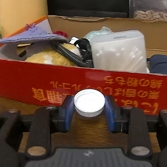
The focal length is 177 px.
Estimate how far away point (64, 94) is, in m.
0.202
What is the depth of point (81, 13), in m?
0.507
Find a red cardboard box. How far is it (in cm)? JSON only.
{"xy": [41, 78], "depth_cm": 19.9}
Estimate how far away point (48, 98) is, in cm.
21.3
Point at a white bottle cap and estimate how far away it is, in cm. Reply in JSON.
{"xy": [89, 101], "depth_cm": 12.6}
